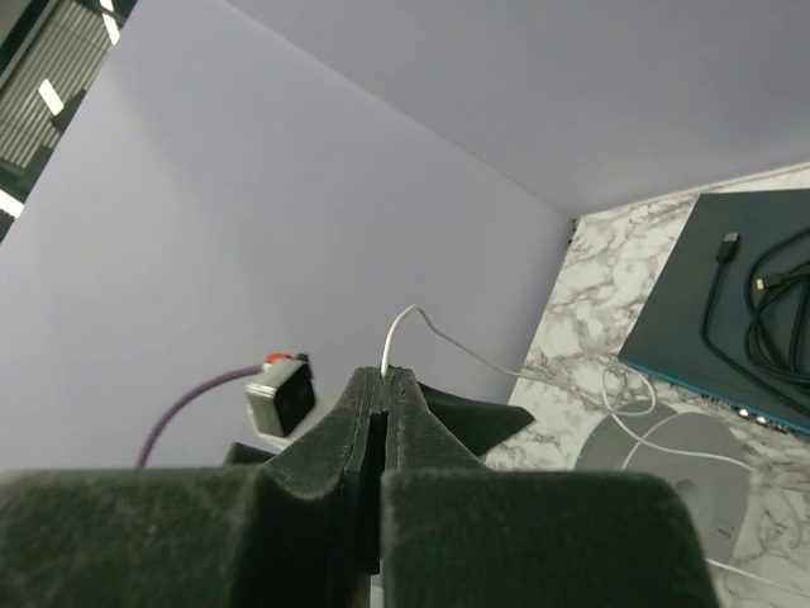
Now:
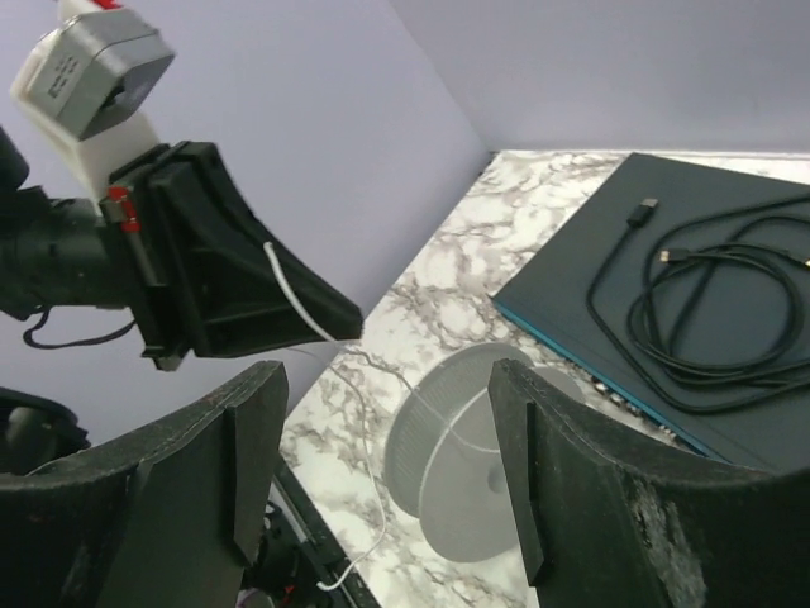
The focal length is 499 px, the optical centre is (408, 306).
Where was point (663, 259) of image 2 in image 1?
[760, 287]
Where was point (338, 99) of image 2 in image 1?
[434, 228]
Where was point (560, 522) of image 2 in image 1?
on the gripper
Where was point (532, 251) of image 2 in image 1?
[640, 302]
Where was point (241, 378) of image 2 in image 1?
on the gripper
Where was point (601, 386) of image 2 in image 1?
[744, 413]
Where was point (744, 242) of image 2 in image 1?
out of view
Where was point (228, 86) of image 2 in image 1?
[352, 252]
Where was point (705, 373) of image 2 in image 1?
out of view
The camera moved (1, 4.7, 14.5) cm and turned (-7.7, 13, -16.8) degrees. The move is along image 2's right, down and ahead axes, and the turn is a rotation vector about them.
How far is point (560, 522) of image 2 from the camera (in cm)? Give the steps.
In image 1: it moves with the camera, so can't triangulate
Depth by eye ≈ 8.7 cm
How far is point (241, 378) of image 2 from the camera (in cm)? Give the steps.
In image 1: it moves with the camera, so can't triangulate
Depth by eye ≈ 12.7 cm
